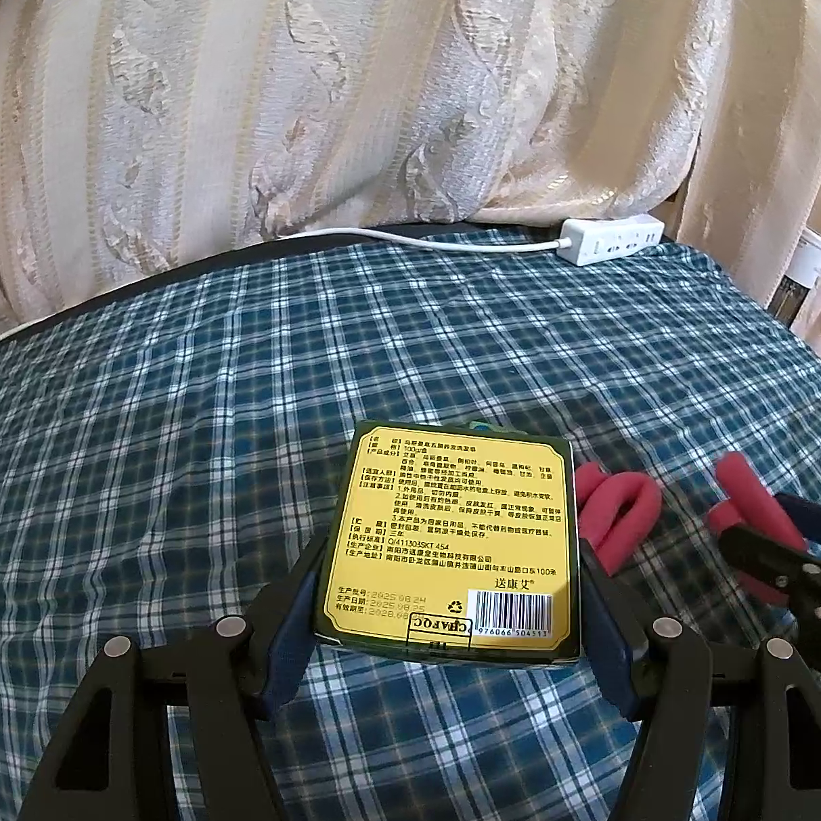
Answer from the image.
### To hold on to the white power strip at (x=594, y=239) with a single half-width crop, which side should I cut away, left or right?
left

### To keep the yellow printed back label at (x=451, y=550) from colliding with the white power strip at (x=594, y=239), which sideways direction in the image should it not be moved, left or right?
right

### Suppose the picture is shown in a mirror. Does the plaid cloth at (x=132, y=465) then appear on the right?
yes

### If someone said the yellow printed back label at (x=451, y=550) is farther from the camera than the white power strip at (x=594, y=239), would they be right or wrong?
wrong

